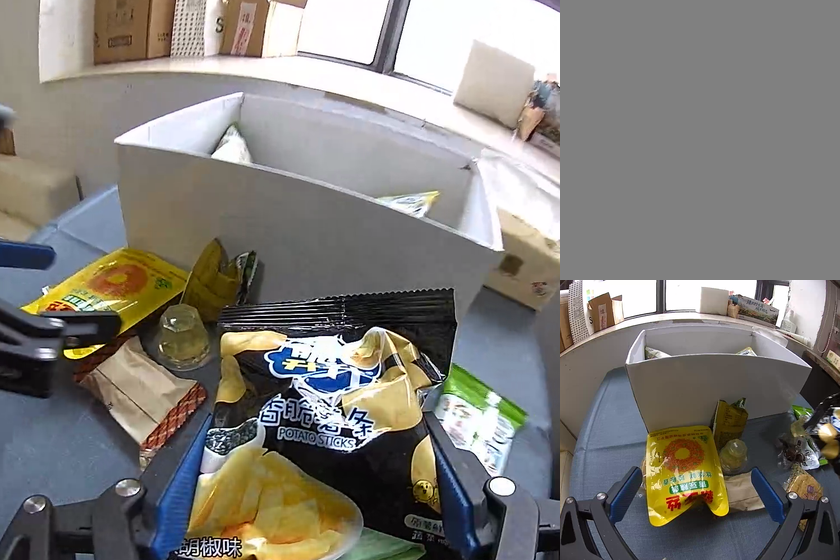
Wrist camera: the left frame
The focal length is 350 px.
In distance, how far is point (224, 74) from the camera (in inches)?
18.66

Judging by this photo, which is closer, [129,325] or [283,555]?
[283,555]

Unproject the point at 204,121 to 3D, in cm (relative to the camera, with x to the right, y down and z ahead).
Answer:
(-8.4, -17.4, 34.3)

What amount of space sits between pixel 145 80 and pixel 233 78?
0.192 metres

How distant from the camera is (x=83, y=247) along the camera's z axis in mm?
325

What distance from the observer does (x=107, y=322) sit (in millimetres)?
169

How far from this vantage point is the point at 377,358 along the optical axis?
113mm

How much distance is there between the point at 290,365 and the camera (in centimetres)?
11.6

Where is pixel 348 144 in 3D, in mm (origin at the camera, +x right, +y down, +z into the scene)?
(73, -157, 366)

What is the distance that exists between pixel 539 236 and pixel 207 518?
1.286 feet

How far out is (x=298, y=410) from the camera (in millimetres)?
96

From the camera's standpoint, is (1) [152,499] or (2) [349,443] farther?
(2) [349,443]

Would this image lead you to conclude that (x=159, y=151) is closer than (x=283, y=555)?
No

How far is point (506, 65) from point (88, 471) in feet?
3.020

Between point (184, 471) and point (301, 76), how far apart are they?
0.588m

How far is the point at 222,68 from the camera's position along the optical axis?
1.744 ft

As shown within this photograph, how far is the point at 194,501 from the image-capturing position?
78 millimetres

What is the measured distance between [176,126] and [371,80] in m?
0.498

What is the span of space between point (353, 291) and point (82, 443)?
0.210 meters

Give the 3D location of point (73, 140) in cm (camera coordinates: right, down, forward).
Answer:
(-51.4, -36.2, 69.6)

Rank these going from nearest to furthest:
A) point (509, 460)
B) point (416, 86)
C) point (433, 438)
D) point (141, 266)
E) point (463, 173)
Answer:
point (433, 438), point (509, 460), point (141, 266), point (463, 173), point (416, 86)

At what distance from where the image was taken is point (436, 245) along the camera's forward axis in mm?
185

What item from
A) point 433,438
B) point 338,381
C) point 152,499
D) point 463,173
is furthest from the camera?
point 463,173
